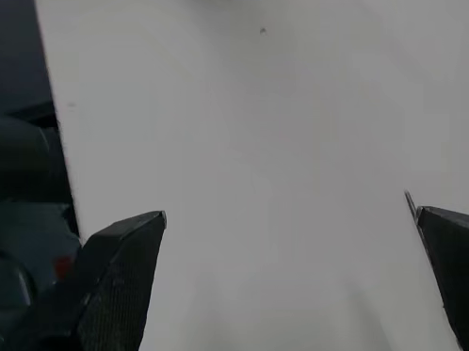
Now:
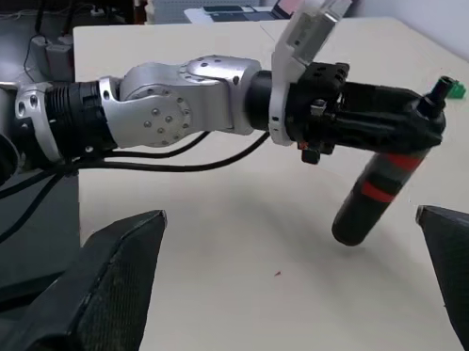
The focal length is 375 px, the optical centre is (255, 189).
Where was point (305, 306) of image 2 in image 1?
[284, 47]
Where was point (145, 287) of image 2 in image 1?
on the gripper
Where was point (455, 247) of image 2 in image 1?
on the gripper
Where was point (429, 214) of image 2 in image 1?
on the gripper
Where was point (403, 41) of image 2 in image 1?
out of view
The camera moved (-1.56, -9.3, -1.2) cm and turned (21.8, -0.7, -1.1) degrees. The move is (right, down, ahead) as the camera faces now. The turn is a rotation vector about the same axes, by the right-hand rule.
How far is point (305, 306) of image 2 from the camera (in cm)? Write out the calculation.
Same point in image 1: (284, 47)
Lens distortion: small
Corrected for the turn = (284, 47) rotated by (-21.8, 0.7, 1.1) degrees = (288, 196)
Parallax in y = 196 − 306 = -110 px
Pixels from centre = 196 − 189 = 7 px
Depth = (focal length × move down − pixels from centre × move ahead) ÷ parallax = (375 × (-9.3) − 7 × (-1.2)) ÷ (-110) = (-3487.5 − (-8.4)) ÷ (-110) = -3479.1 ÷ (-110) = 31.6 cm
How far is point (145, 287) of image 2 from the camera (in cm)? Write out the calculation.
Same point in image 1: it moves with the camera, so can't triangulate
Depth by eye ≈ 8.6 cm
